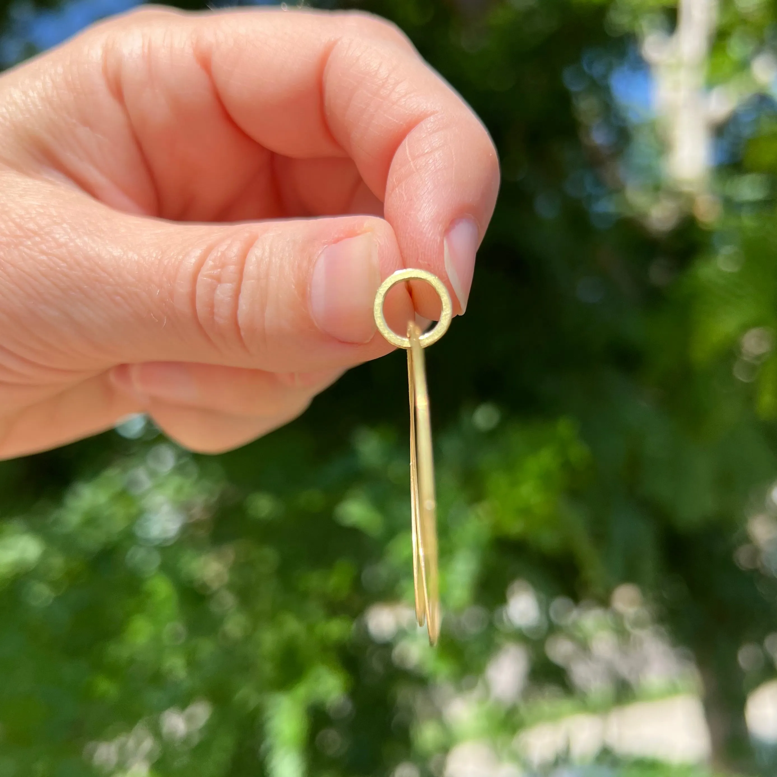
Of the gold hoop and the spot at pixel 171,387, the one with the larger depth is the spot at pixel 171,387.
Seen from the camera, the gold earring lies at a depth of 4.8 inches.
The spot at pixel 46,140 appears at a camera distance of 6.0 inches.
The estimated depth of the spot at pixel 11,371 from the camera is 6.1 inches.
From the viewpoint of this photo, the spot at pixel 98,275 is 5.3 inches away.
